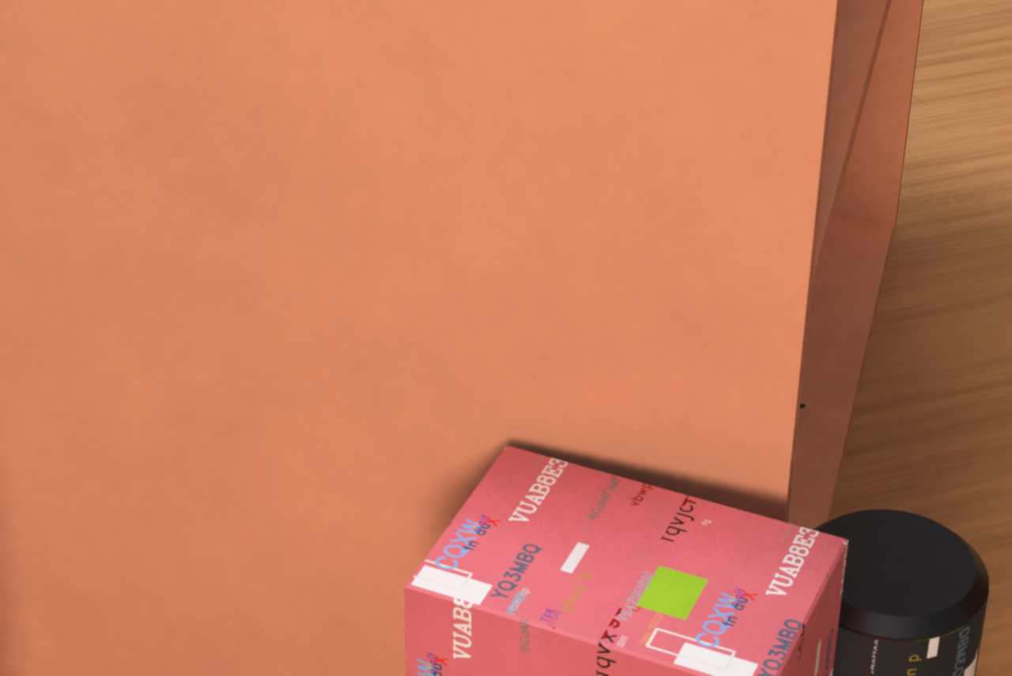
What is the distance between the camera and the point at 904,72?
99.6cm

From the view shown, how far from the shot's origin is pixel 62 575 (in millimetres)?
734

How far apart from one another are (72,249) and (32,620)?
0.14 metres

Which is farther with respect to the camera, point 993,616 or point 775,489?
point 993,616

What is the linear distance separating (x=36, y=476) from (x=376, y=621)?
0.11 metres

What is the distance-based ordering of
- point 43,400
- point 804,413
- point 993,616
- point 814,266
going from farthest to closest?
point 804,413, point 993,616, point 43,400, point 814,266

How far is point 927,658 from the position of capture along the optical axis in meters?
0.65

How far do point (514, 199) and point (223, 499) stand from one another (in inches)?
5.59

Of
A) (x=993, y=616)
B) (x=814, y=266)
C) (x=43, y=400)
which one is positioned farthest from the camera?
(x=993, y=616)

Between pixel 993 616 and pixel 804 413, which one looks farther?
pixel 804 413

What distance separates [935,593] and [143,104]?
0.24 meters

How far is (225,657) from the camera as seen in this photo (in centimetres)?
73.6

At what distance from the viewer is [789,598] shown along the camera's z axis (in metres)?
0.61

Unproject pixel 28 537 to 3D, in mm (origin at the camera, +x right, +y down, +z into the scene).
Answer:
(-142, 60, 729)

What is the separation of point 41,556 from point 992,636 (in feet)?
1.07

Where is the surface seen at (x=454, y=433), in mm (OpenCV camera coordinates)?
(-14, 26, 667)

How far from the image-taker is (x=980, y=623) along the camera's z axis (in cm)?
65.6

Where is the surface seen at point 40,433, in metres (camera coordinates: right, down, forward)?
(-0.134, 0.027, 0.704)

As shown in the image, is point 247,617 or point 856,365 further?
point 856,365

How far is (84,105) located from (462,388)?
0.12 meters

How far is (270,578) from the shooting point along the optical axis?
71.4 centimetres

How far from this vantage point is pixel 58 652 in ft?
2.47

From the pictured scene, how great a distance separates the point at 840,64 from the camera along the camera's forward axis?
72.4cm
